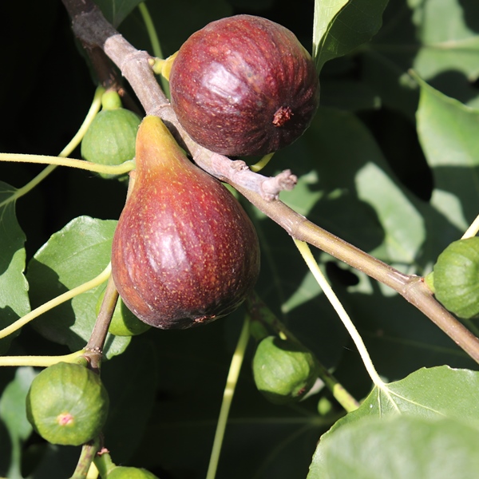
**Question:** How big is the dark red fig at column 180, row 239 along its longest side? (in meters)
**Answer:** 0.064 m

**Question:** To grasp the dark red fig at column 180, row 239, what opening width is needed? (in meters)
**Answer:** 0.043 m

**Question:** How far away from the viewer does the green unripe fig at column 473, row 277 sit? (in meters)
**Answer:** 0.312 m

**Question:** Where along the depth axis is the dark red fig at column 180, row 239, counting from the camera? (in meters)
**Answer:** 0.313 m

